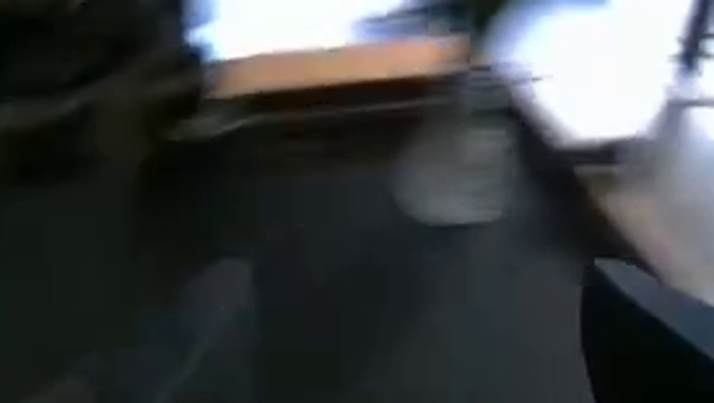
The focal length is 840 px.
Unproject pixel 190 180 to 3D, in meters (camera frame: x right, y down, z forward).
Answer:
(-0.145, -0.019, 0.738)

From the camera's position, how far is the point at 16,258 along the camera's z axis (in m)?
0.644

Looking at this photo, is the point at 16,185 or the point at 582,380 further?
the point at 16,185

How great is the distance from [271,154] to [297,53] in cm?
16.7

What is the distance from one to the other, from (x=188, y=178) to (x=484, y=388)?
31.9cm

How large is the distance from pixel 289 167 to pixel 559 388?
0.311 meters

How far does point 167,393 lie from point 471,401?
518 millimetres

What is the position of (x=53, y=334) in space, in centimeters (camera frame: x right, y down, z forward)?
(-21.0, 9.1, 58.9)

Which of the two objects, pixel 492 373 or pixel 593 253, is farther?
pixel 593 253

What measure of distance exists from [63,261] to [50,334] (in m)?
0.076

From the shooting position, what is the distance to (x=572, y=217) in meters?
0.726

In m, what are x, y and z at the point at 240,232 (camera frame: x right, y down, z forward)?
(-0.095, 0.024, 0.685)

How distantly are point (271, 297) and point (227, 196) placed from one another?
0.126 meters

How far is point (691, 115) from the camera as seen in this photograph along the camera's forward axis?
2562 millimetres

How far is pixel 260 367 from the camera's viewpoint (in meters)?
0.576

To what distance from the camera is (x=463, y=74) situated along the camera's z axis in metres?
0.632

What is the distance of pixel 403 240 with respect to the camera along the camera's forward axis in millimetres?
691

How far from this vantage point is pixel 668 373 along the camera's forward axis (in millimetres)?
84

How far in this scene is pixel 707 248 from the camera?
2.072 m

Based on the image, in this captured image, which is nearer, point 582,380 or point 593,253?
point 582,380

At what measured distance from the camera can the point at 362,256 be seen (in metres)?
0.671
